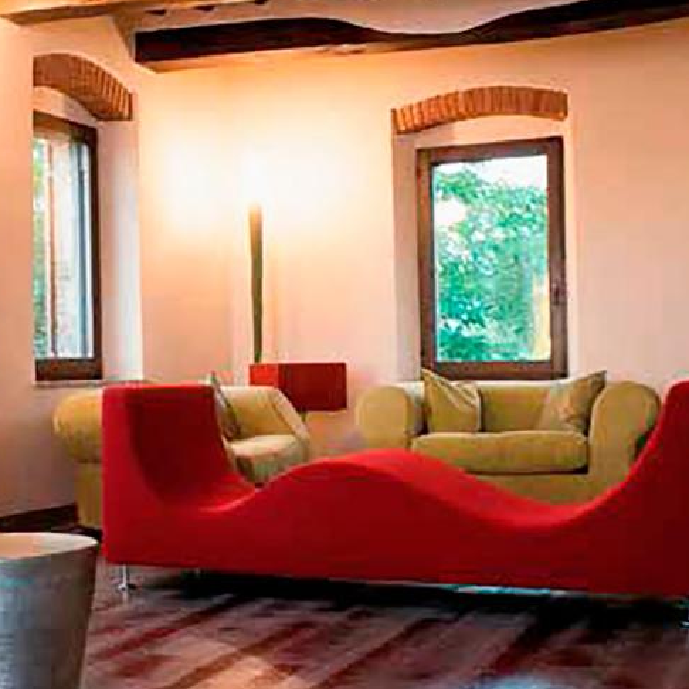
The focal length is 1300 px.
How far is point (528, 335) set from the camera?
8.12m

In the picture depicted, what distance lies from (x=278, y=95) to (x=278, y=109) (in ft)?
0.30

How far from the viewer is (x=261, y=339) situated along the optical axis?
8.33 metres

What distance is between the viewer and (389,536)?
4421 mm

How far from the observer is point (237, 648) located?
385 cm

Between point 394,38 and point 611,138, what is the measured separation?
1.46m

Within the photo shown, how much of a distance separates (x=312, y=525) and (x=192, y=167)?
408 cm

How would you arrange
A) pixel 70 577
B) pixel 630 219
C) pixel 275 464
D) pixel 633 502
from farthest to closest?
pixel 630 219, pixel 275 464, pixel 633 502, pixel 70 577

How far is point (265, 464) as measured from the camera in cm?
577

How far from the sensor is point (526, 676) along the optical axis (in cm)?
347

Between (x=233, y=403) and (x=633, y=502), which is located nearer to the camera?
(x=633, y=502)

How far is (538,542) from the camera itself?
13.9 ft

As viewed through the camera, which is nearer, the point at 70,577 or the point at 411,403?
the point at 70,577

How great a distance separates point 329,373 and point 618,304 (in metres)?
1.76

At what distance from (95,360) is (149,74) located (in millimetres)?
1737

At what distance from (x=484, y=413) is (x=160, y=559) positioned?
2.82 metres

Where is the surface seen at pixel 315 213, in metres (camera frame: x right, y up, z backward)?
(-0.19, 0.85, -8.39)

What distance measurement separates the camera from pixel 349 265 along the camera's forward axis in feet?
27.3

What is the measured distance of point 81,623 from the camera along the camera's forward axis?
298cm

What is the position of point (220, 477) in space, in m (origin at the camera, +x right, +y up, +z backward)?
(-0.49, -0.53, -5.13)

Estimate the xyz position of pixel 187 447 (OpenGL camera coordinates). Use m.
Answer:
(-0.61, -0.40, -5.06)

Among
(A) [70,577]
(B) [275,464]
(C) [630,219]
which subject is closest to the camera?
(A) [70,577]

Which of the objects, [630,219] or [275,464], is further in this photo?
[630,219]
